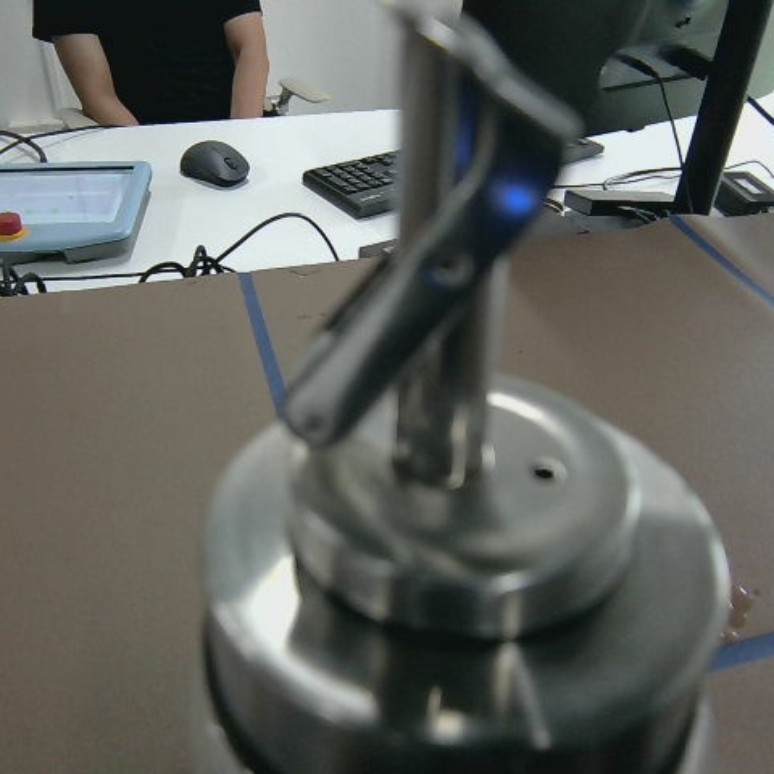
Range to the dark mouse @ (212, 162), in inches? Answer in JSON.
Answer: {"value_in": 39.6}
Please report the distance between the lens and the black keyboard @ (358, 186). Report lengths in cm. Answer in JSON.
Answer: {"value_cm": 96.4}
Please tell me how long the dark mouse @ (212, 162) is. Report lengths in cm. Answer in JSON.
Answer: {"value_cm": 9.2}
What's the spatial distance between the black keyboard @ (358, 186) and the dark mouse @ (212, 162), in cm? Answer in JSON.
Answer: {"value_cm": 20.7}
